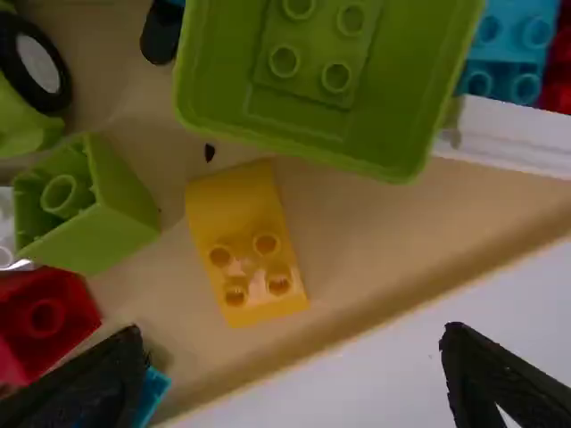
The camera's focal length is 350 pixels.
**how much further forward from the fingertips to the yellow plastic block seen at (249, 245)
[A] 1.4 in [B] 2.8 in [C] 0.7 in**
A

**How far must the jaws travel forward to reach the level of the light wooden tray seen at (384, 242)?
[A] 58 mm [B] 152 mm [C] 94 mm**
A

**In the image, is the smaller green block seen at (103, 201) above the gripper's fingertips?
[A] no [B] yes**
B

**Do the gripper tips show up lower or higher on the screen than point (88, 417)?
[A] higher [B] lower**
A

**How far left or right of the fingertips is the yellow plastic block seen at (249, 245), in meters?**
left: 0.016 m

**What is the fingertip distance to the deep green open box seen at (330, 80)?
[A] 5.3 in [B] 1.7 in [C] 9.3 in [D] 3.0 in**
D

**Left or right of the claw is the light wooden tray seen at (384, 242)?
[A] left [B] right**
B

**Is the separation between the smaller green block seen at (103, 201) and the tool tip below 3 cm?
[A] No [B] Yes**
A

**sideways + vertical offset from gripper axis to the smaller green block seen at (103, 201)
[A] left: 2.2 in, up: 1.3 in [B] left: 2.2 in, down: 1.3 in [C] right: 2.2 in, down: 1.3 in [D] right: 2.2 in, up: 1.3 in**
A

